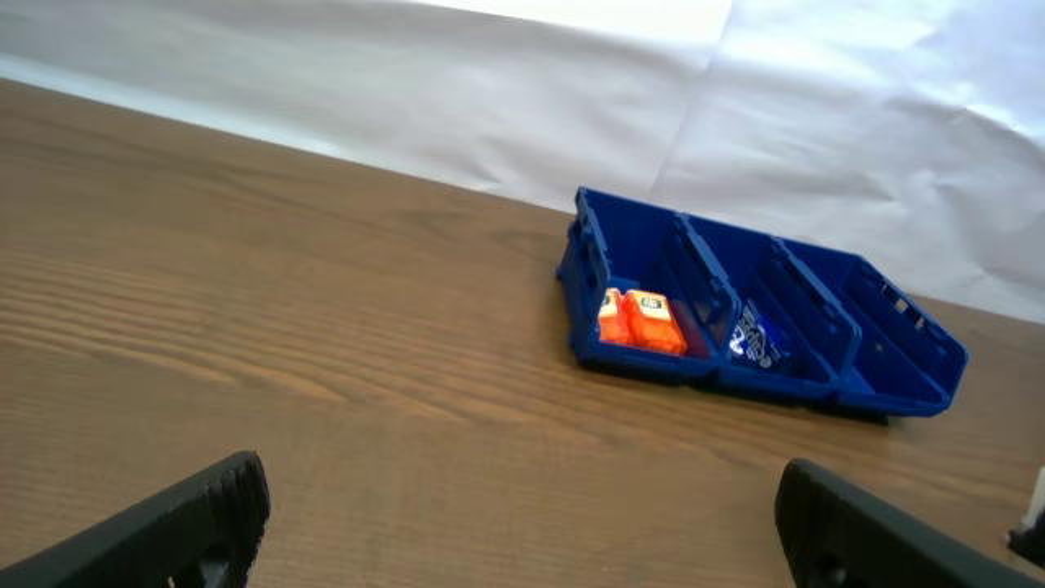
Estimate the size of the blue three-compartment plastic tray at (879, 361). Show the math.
Physical size ≈ 31.9 cm
Opposite edges: (559, 270), (962, 370)
Apparent size = sqrt((962 - 559)^2 + (370 - 270)^2) = 415 px
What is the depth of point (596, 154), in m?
0.584
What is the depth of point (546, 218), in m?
0.603
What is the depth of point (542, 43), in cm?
52.5
